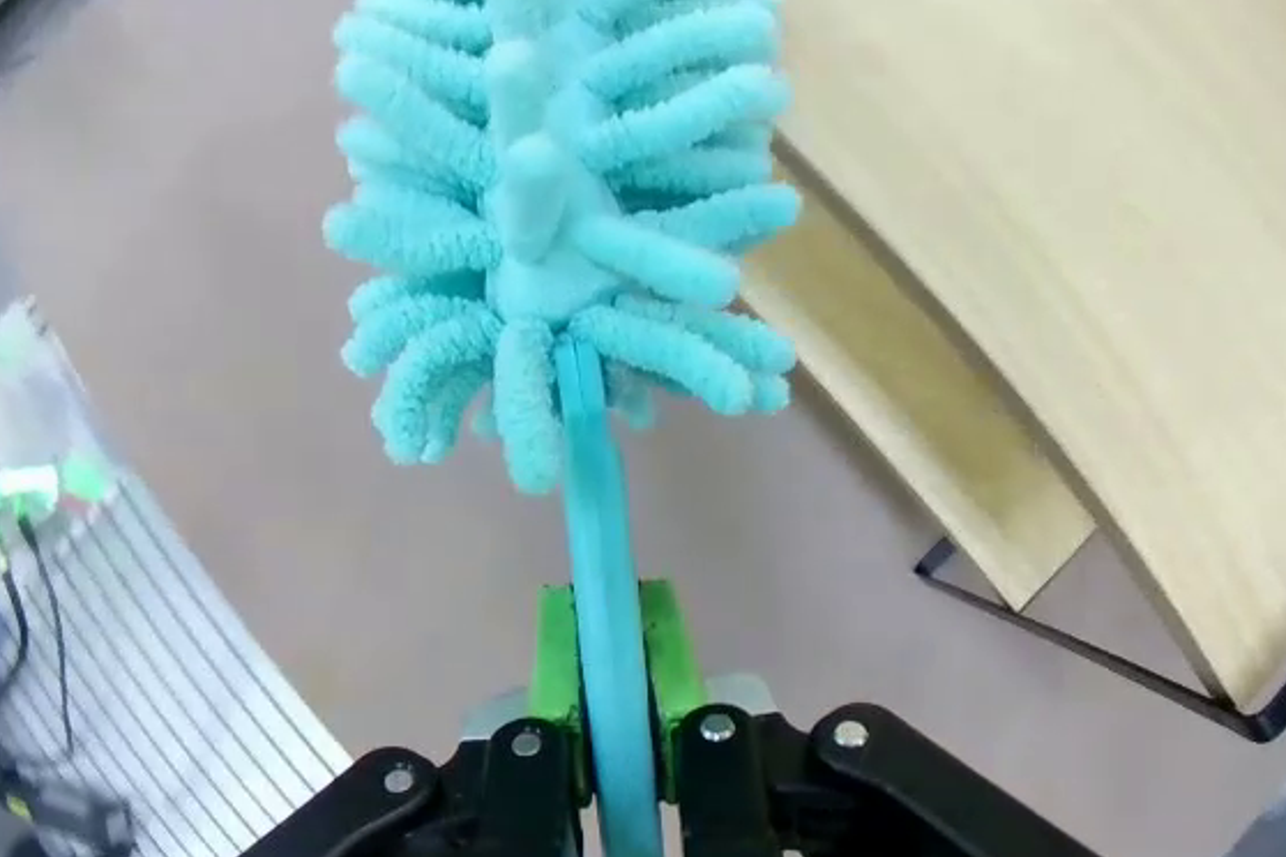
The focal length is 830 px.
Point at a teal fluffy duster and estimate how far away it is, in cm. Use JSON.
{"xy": [558, 49], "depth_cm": 14.7}
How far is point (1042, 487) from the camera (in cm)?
34.3
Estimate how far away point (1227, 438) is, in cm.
17.1
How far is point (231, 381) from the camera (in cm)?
55.8
